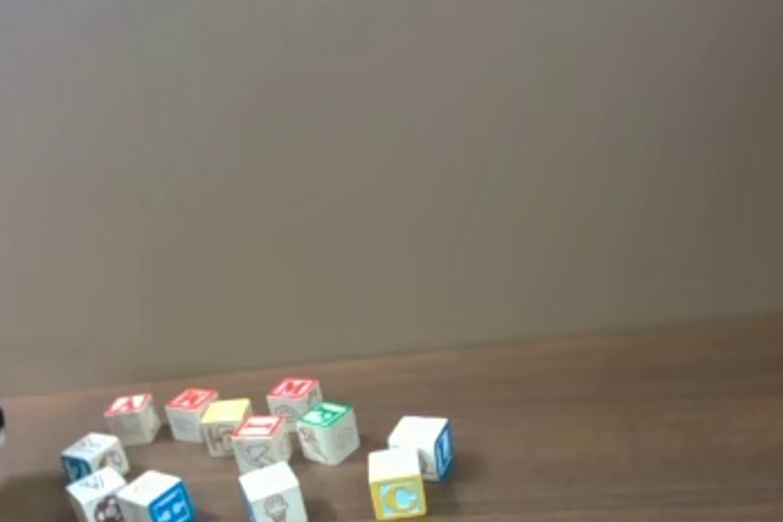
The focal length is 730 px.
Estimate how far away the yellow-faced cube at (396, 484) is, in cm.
42.8
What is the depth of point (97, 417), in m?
0.623
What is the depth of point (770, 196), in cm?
55.3
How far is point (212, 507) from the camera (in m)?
0.471
